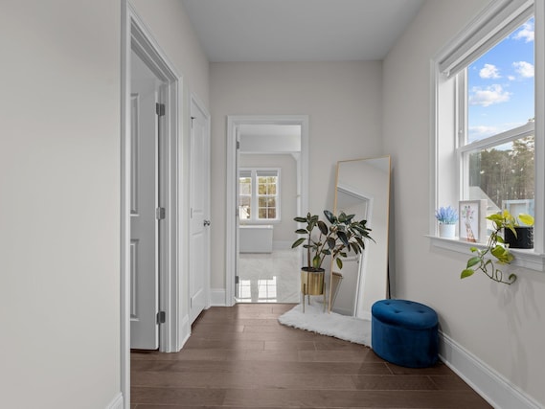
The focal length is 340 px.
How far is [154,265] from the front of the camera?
246 cm

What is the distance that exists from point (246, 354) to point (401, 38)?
3.13 meters

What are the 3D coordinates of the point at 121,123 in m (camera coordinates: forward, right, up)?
(1.61, -0.73, 0.39)

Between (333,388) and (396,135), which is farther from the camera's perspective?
(396,135)

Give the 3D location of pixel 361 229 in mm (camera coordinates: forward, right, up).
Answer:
(3300, 859, -241)

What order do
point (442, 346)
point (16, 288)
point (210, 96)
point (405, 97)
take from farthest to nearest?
point (210, 96), point (405, 97), point (442, 346), point (16, 288)

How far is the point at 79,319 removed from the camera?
128 cm

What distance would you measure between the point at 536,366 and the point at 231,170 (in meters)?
3.00

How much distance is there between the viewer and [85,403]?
4.37 feet

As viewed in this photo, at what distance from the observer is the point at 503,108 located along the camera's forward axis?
6.62ft

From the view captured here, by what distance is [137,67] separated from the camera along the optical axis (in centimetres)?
236

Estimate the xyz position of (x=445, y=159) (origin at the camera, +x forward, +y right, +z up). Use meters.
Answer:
(2.53, 1.28, 0.33)

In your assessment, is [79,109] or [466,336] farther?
[466,336]

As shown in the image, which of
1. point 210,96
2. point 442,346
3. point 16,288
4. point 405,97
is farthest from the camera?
point 210,96

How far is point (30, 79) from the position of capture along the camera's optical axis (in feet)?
3.30

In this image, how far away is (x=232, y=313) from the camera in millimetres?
3503

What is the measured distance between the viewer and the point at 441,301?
250 centimetres

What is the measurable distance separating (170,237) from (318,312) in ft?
5.87

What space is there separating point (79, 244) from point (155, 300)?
1.33 meters

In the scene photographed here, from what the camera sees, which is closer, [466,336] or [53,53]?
[53,53]

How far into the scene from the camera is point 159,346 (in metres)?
2.56

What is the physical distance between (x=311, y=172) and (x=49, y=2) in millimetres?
2992

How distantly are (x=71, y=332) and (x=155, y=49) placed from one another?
1.65 m
